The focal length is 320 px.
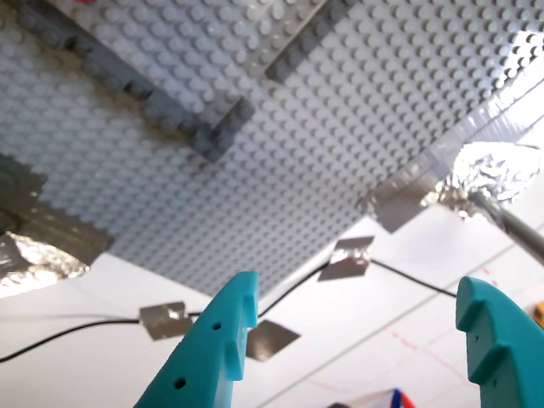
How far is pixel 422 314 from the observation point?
0.319 metres

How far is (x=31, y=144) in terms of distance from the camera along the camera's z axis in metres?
0.156

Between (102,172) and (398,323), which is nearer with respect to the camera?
(102,172)

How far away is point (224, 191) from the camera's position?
18.9 centimetres

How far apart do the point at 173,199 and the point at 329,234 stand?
0.111 m

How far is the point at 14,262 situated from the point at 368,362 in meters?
0.333

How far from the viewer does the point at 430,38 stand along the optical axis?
15.4 centimetres

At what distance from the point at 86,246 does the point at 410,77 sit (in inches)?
8.20

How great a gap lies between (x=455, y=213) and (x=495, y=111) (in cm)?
8.1

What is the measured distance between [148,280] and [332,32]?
0.191 metres

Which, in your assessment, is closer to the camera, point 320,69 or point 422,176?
point 320,69

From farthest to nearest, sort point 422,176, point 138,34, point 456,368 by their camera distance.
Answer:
point 456,368 → point 422,176 → point 138,34

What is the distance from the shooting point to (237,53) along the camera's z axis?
0.471ft

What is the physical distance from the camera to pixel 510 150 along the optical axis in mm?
209

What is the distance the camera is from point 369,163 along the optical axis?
7.66 inches

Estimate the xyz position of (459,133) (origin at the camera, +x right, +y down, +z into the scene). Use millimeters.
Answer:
(118, -54, 193)

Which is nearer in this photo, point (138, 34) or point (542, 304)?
point (138, 34)

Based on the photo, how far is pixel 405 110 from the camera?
0.176 m

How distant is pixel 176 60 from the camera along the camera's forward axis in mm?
141

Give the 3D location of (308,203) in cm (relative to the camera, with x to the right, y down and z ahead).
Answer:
(2.9, -1.3, 20.6)

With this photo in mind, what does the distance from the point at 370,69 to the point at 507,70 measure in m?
0.079

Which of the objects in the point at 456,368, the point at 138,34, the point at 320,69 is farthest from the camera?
the point at 456,368

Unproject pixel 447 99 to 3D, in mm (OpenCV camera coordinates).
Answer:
(101, -68, 176)
